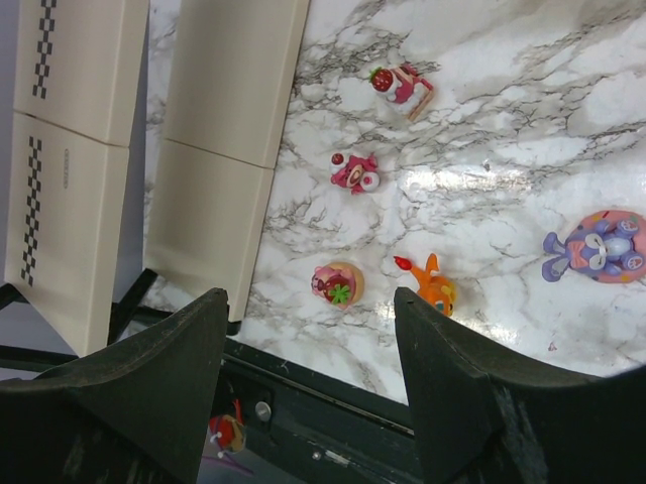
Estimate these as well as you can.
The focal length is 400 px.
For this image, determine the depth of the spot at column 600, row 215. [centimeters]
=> Approximately 33.1 cm.
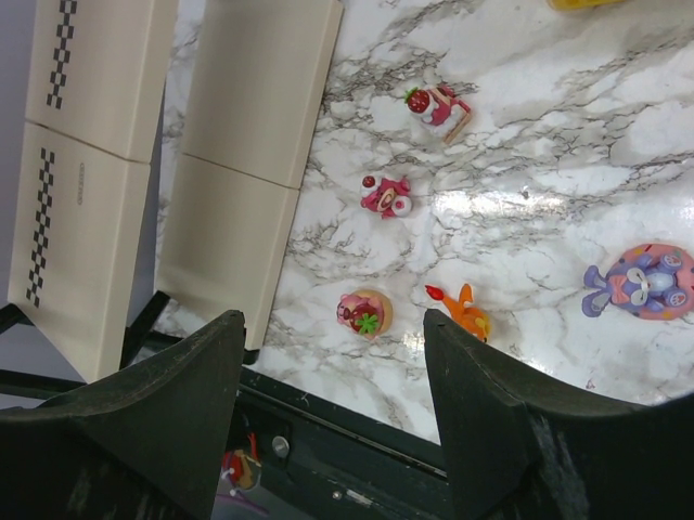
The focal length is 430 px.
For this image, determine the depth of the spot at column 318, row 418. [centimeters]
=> Approximately 56.1 cm.
